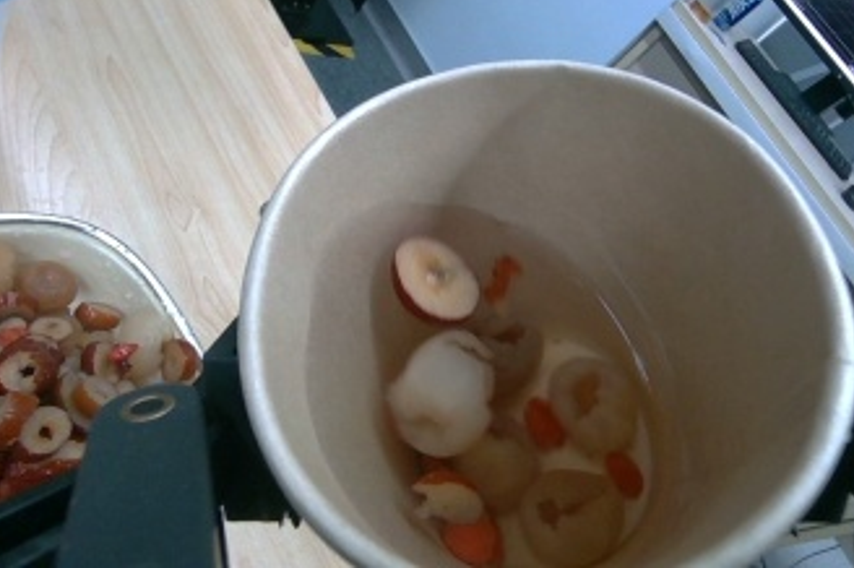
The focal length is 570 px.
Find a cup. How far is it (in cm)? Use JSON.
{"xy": [550, 321], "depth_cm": 12.3}
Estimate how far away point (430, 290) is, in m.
0.115
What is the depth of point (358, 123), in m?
0.087
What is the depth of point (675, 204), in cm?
9.5
